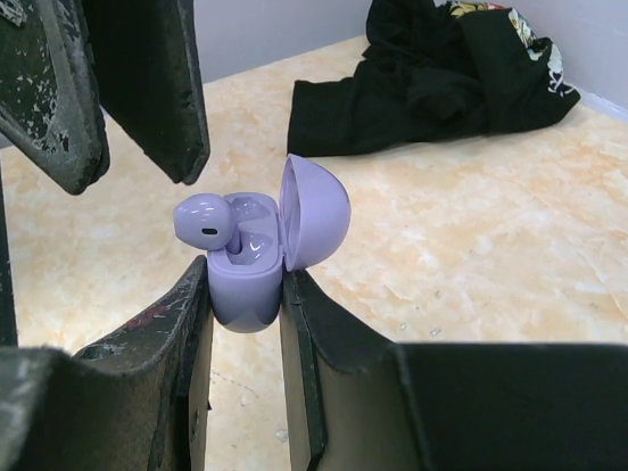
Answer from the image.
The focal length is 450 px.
To set a sponge in the opposite half of the image from the part of the black cloth at <441, 75>, should the robot put it in the left or right half? Answer: left
If one sentence says the black cloth at <441, 75> is not left of centre and another says the black cloth at <441, 75> is not right of centre, which sentence is correct, the second or the first? Answer: the first
